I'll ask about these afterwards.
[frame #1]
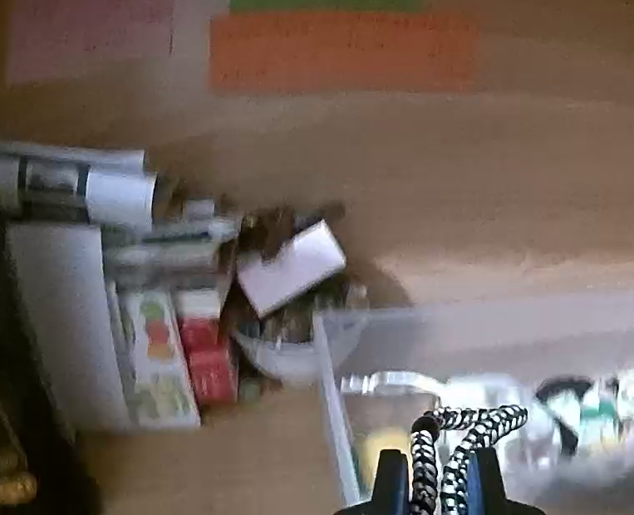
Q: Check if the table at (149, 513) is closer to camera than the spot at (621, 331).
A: yes
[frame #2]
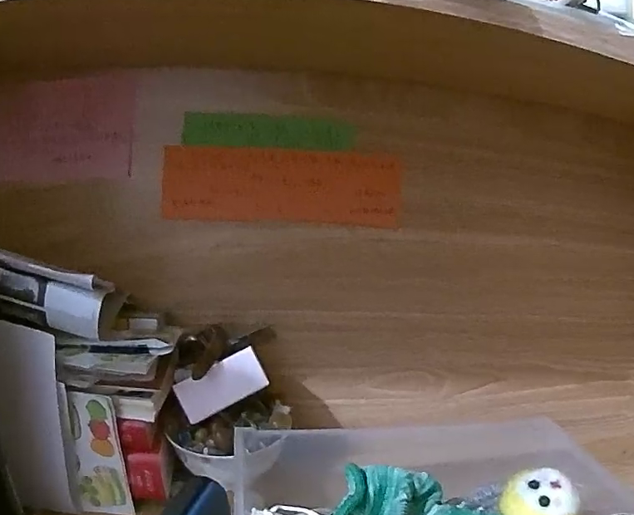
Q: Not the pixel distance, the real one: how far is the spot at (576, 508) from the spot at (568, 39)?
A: 25.6 centimetres
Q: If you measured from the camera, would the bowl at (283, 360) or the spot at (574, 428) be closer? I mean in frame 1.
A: the spot at (574, 428)
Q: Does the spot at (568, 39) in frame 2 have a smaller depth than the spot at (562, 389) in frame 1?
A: yes
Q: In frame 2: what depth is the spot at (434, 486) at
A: 26.4 centimetres
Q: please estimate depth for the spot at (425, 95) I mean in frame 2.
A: 42.9 centimetres
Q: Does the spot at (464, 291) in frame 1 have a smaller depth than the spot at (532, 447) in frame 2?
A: no
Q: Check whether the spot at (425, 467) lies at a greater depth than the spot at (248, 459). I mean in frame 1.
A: no
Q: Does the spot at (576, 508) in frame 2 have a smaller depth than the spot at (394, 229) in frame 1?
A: yes
